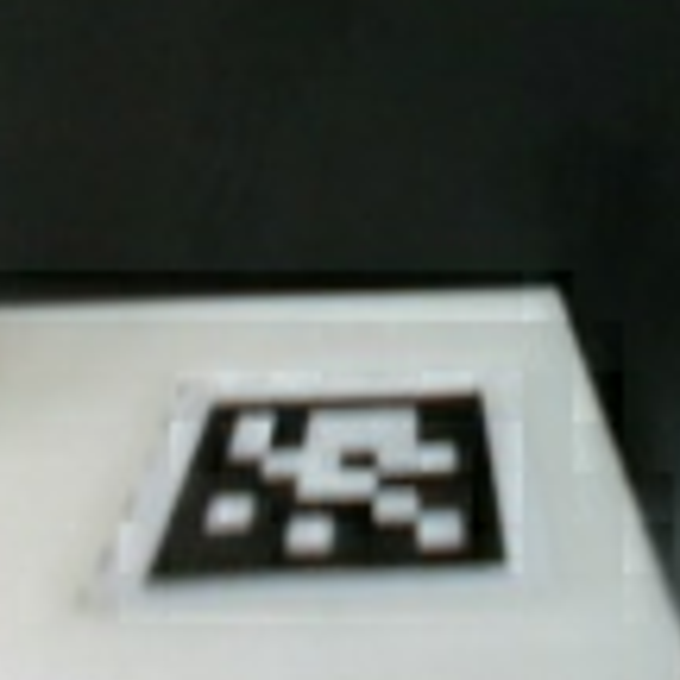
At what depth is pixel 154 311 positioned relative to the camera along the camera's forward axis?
3.45 inches

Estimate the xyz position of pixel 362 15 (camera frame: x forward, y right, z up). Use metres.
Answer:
(0.087, 0.002, 0.016)

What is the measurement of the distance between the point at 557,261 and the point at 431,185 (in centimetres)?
1.2

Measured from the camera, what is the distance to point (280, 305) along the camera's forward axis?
0.089 metres

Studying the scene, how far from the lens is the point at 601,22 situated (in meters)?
0.085

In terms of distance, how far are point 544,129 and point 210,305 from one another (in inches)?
1.21

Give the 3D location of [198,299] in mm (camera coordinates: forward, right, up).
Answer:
(93, -13, 2)

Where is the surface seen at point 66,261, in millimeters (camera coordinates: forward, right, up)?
(94, -25, 4)

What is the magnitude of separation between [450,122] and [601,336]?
0.018 meters

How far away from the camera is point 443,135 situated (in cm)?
8.8

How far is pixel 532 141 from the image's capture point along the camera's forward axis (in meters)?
0.087

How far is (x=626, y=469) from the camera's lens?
0.299 feet

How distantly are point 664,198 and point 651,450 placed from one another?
1.4 cm

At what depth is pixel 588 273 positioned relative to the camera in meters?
0.089

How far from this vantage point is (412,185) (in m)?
0.089

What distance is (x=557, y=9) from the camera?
85mm
